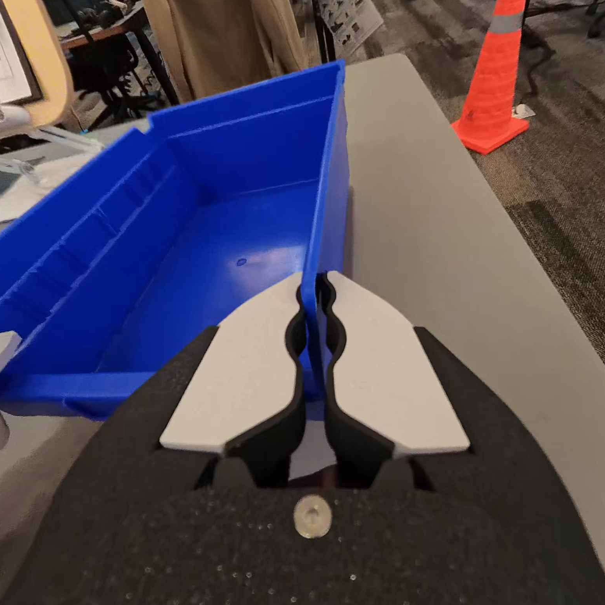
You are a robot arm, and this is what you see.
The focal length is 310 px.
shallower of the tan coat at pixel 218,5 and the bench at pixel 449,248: the bench
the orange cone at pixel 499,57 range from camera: 1244 mm
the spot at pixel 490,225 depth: 267 mm
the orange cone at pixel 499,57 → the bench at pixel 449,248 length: 1536 mm
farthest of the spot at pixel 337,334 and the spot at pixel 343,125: the spot at pixel 343,125
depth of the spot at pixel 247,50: 1521 mm
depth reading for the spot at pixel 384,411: 69 mm
